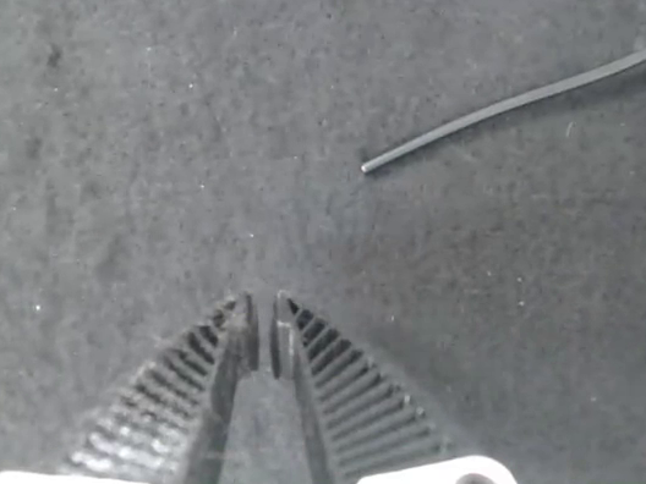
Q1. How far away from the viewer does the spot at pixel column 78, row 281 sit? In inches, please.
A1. 6 inches

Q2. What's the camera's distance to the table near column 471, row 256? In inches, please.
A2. 5 inches

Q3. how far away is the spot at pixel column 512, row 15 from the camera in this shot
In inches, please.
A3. 5 inches

